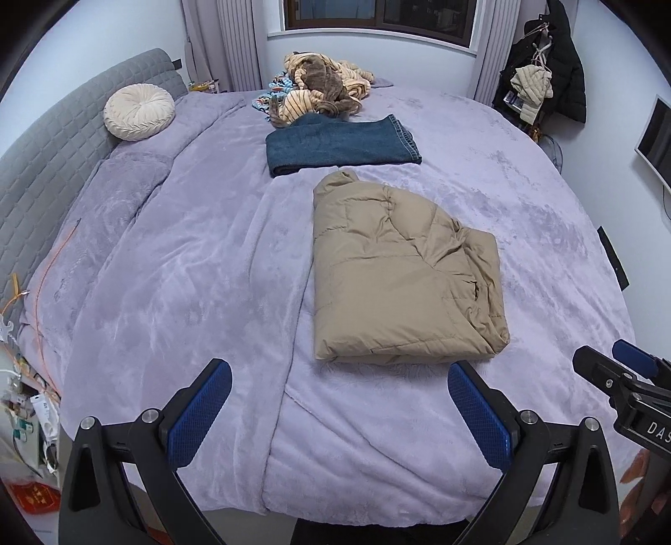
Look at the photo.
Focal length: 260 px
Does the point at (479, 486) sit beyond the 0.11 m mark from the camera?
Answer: yep
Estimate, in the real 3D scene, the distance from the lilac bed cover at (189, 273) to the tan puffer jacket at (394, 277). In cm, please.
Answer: ~39.4 cm
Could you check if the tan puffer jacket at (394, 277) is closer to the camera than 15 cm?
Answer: nope
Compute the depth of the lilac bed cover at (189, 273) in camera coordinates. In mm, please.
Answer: ~463 mm
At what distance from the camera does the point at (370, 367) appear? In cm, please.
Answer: ~37.4 cm
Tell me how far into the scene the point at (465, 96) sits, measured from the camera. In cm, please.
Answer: ~141.5 cm
